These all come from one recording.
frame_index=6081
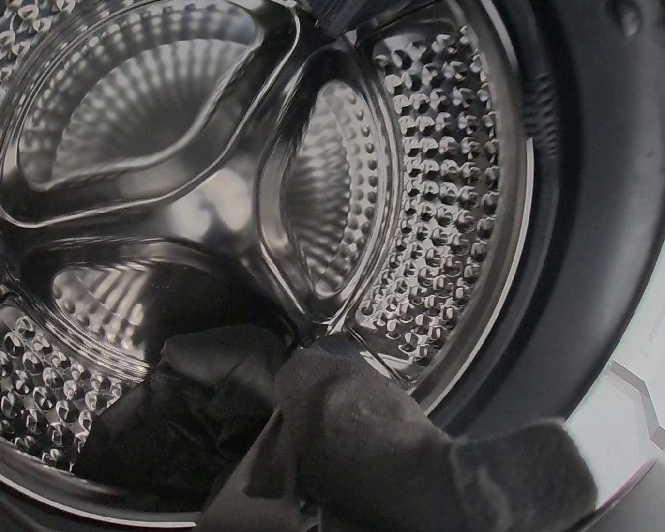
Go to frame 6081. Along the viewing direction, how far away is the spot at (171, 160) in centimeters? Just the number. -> 19.0
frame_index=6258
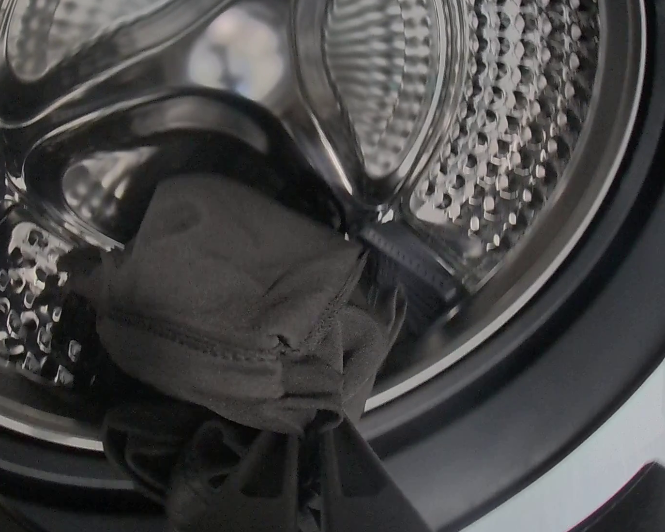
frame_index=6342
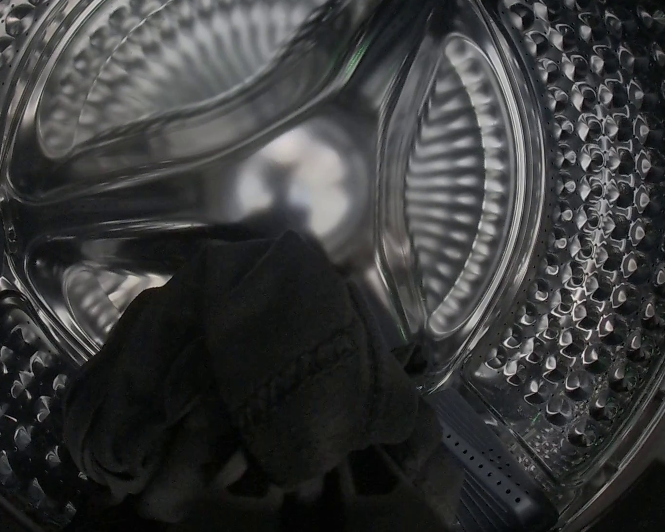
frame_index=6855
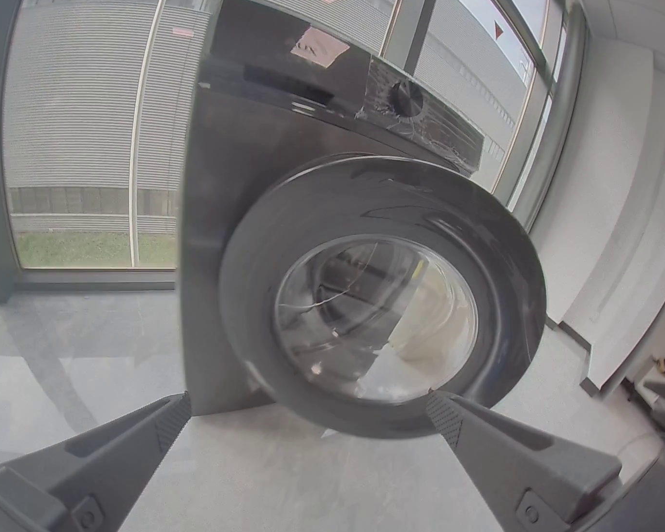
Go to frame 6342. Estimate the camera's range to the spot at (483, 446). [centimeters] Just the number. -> 16.9
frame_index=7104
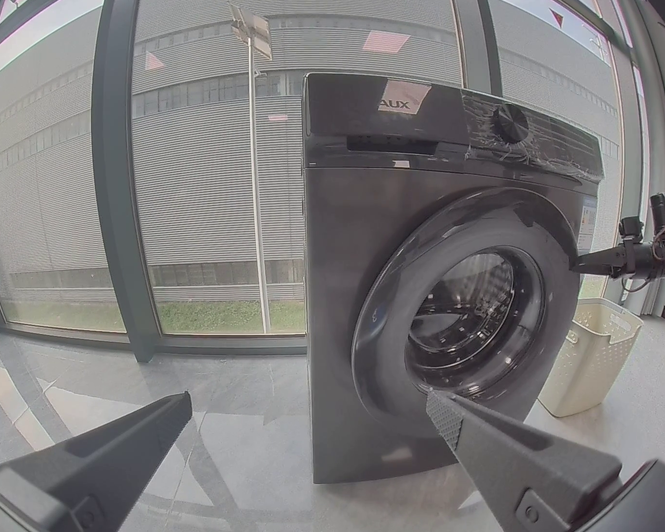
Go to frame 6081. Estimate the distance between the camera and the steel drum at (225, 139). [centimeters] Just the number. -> 20.9
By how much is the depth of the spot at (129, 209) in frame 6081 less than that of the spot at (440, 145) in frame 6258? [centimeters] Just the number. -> 11.3
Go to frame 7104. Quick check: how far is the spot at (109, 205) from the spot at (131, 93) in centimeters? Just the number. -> 48.9
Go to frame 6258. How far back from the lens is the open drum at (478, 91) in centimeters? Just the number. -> 23.3
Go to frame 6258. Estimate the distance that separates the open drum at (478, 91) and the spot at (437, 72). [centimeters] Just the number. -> 6.3
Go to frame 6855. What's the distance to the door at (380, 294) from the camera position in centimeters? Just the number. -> 60.9
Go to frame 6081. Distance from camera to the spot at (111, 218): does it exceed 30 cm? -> no
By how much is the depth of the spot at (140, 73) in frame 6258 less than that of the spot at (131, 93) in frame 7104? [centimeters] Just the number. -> 57.1
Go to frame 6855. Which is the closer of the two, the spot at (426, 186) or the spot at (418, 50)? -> spot at (426, 186)
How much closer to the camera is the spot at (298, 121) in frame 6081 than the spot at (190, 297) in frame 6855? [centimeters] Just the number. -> 9.8
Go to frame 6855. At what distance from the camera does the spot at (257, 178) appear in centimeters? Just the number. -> 31.3
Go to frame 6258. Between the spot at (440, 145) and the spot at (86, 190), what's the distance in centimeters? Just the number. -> 41.0
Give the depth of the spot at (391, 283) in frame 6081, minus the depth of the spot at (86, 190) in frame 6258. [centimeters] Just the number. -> 19.4
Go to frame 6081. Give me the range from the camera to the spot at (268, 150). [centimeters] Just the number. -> 24.1
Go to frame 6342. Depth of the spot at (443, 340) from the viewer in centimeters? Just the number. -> 25.8
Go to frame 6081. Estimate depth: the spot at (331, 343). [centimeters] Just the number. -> 34.8
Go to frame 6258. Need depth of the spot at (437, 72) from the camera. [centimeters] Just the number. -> 26.2
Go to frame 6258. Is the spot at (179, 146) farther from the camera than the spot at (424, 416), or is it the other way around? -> spot at (179, 146)
